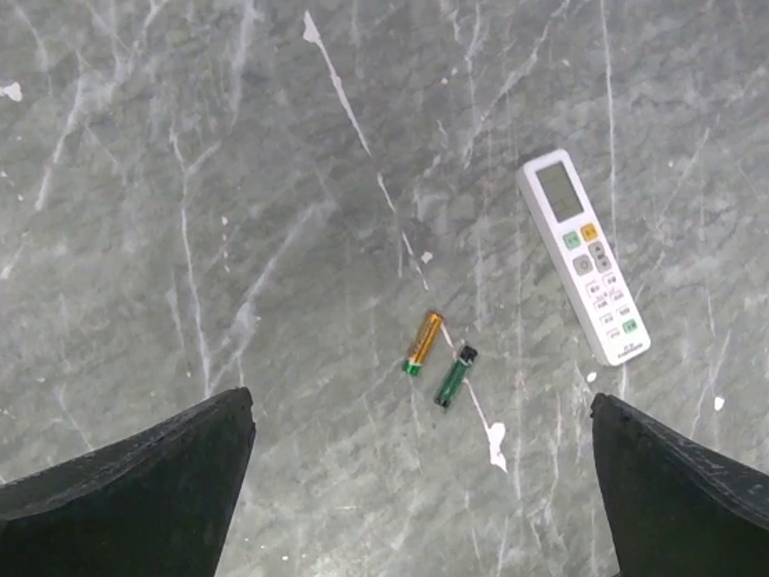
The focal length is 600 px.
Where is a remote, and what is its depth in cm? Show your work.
Pixel: (548, 180)
Edges: (539, 158), (628, 359)
Apparent span = sqrt((628 - 539)**2 + (359 - 158)**2) = 220 px
True span ~ 14.8 cm
Depth = focal length * true span / apparent span = 600 * 14.8 / 220 = 40.4 cm
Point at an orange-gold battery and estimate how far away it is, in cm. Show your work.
Pixel: (430, 327)
Edges: (408, 373), (437, 313)
Apparent span = sqrt((437 - 408)**2 + (373 - 313)**2) = 67 px
True span ~ 4.2 cm
Depth = focal length * true span / apparent span = 600 * 4.2 / 67 = 37.6 cm
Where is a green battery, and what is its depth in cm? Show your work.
Pixel: (467, 355)
Edges: (440, 405), (471, 348)
Apparent span = sqrt((471 - 440)**2 + (405 - 348)**2) = 65 px
True span ~ 4.2 cm
Depth = focal length * true span / apparent span = 600 * 4.2 / 65 = 38.8 cm
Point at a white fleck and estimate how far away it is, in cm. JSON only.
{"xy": [11, 90], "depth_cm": 33.9}
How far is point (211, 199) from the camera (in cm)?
36.3
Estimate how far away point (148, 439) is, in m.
0.11
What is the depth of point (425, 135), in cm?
39.8
